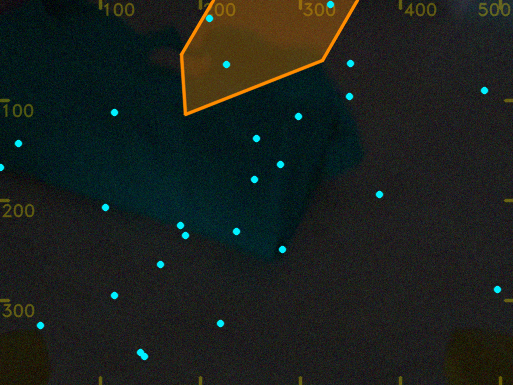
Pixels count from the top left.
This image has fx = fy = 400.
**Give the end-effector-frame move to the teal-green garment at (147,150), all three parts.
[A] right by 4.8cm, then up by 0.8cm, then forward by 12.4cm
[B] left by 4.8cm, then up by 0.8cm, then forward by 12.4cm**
B

